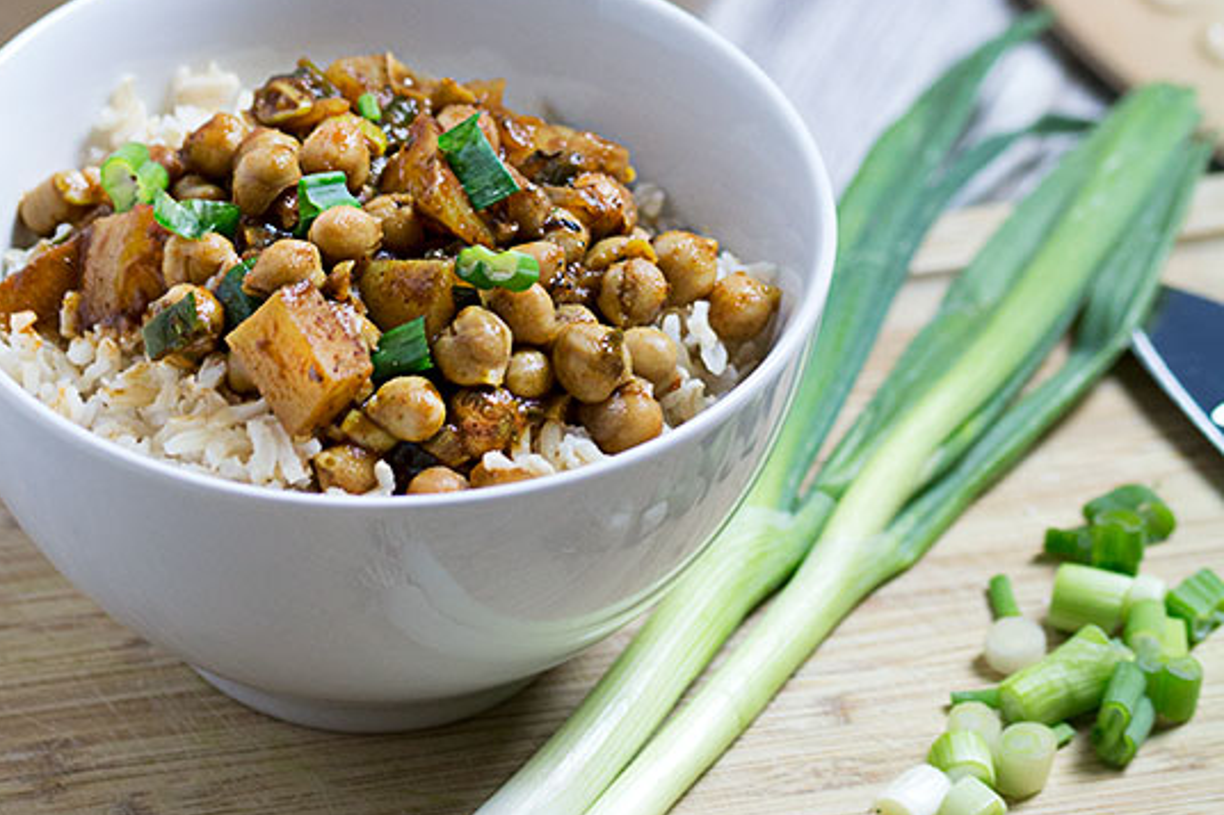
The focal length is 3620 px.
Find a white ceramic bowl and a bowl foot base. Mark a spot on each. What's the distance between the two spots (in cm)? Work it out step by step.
White ceramic bowl: pixel (375, 558), depth ≈ 55.0 cm
Bowl foot base: pixel (364, 713), depth ≈ 60.4 cm
Difference in the image plane ≈ 3.6 cm
Depth difference = 60.4 − 55.0 = 5.4 cm
Total distance = √(difference in the image plane² + depth difference²) = √(3.6² + 5.4²) = 6.5 cm
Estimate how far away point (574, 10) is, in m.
0.65
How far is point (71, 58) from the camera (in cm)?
62.9
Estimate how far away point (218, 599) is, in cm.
56.1
